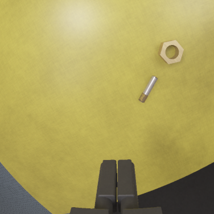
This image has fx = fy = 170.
**To center the gripper on the nut located at (x=176, y=55), go left or right?**
right

**How much more forward travel do the fingers need to be level with the nut located at (x=176, y=55)? Round it.**
approx. 0.15 m

**How far sideways must you move the gripper to be aligned with the battery located at (x=148, y=89)? Round it.**
right 0.04 m

**How far does the arm still need to advance before the fingertips are even with the battery located at (x=148, y=89)? Round it.**
approx. 0.15 m

